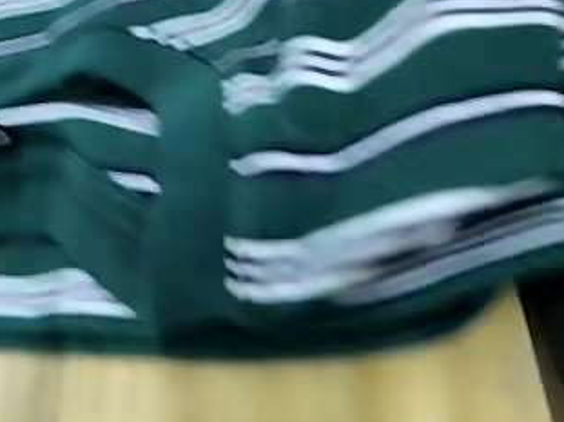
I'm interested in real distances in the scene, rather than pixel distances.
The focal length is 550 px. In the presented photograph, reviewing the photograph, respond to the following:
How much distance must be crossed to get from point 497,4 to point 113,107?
83mm

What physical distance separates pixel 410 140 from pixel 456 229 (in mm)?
15

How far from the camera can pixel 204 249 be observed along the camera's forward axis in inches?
4.08

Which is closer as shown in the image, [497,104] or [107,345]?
[497,104]

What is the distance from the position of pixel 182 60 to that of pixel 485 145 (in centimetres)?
7.4

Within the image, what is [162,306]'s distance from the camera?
0.10 meters

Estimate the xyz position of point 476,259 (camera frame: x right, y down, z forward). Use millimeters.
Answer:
(29, 8, 87)

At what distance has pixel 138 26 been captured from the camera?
5.79 inches

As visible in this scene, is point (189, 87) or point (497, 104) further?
point (189, 87)

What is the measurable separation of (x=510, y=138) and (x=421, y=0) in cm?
2.8

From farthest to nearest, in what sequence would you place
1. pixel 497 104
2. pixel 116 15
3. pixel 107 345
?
pixel 116 15 > pixel 107 345 > pixel 497 104

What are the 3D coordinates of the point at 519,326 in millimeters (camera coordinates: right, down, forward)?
(38, 19, 95)

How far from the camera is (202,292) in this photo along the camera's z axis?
10.2 centimetres

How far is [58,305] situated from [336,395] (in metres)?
0.06

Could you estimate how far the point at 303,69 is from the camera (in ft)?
0.34

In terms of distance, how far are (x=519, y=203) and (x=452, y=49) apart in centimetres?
2.5

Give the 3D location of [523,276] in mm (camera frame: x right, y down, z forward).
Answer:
(35, 10, 86)

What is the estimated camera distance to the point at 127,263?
0.364 ft

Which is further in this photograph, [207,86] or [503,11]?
[207,86]

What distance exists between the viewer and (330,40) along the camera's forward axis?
4.01 inches

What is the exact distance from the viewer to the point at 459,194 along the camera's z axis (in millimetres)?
85

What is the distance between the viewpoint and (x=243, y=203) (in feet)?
0.34

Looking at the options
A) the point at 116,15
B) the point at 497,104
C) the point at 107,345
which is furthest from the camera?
the point at 116,15
